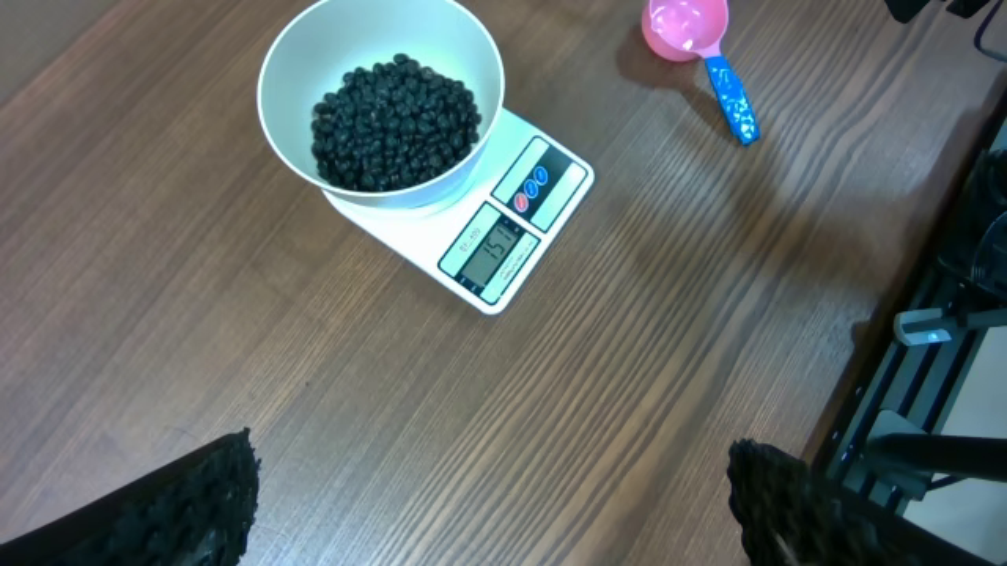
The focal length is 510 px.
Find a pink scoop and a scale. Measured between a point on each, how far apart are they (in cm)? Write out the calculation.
Pink scoop: pixel (683, 22), depth ≈ 43.9 cm
Scale: pixel (477, 238), depth ≈ 40.5 cm
Offset across the image ≈ 25.9 cm
Depth offset = 43.9 - 40.5 = 3.4 cm
Total distance = √(offset across the image² + depth offset²) = √(25.9² + 3.4²) = 26.1 cm
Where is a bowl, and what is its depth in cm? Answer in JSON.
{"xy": [348, 33], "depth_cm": 38.8}
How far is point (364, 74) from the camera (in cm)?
40.6
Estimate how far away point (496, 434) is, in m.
0.389
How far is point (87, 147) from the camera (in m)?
0.444
